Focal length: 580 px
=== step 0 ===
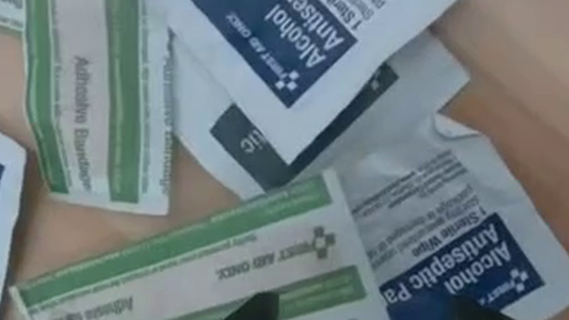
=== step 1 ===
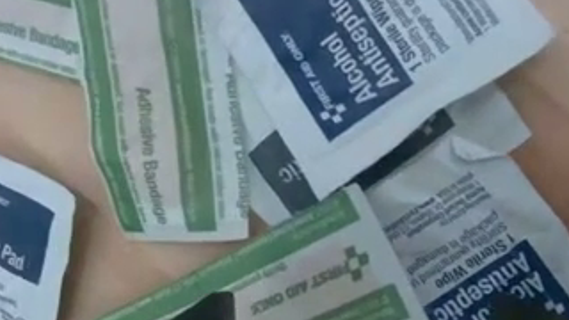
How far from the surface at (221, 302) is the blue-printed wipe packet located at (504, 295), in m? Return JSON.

{"result_m": 0.052}

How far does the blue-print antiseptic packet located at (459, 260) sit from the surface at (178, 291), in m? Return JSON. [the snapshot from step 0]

{"result_m": 0.063}

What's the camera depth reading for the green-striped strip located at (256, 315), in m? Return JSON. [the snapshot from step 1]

{"result_m": 0.121}

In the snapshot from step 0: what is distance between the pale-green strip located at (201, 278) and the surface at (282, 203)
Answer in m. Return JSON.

{"result_m": 0.026}

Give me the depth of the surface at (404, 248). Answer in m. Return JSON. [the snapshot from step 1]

{"result_m": 0.109}

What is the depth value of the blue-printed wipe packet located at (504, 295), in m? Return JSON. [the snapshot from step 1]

{"result_m": 0.103}

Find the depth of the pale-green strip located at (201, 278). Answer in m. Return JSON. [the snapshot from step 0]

{"result_m": 0.129}

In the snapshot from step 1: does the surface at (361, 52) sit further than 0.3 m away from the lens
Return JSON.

{"result": false}

